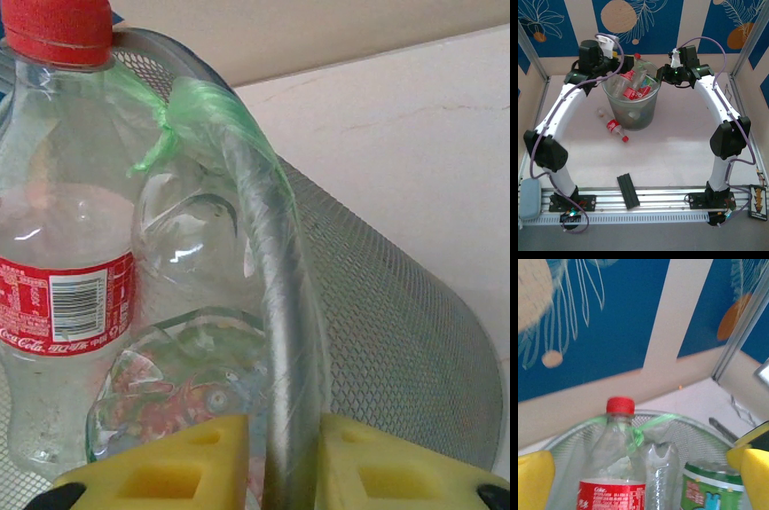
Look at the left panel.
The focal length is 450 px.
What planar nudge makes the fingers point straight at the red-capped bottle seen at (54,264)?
Left by 3.1 inches / up by 0.2 inches
